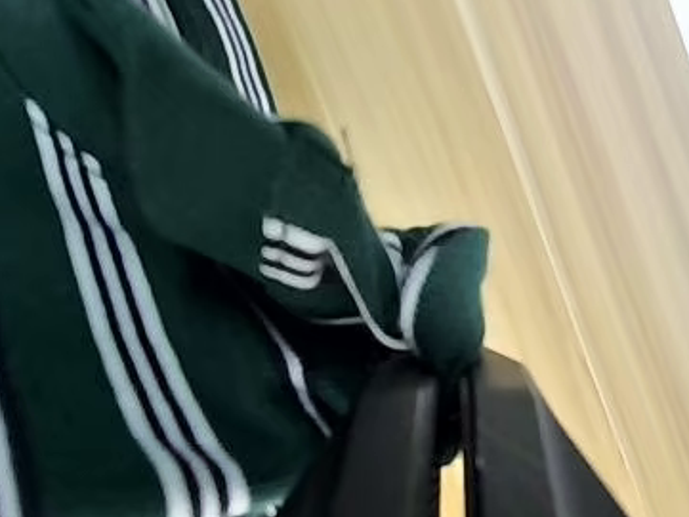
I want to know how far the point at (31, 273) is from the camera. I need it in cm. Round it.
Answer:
12 centimeters
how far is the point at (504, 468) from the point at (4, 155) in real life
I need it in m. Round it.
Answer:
0.12 meters
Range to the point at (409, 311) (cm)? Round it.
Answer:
9 centimeters
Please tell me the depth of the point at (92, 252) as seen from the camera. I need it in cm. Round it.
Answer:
12 centimeters
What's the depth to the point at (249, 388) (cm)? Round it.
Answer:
10 centimeters
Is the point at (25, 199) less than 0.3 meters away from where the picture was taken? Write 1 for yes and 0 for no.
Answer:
1
